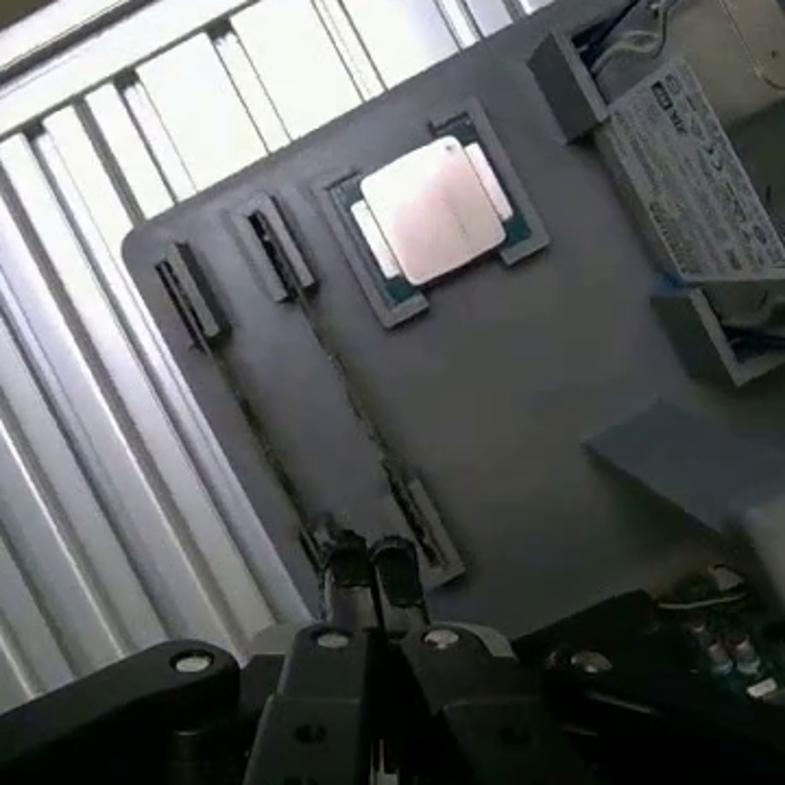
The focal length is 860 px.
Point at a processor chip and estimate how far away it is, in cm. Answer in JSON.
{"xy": [439, 212], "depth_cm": 29.2}
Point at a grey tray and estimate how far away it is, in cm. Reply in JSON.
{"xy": [517, 432], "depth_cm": 30.5}
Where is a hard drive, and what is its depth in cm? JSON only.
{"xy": [759, 168], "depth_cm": 19.7}
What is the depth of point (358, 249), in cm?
29.9
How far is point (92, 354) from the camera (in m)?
0.33
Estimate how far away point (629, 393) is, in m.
0.30
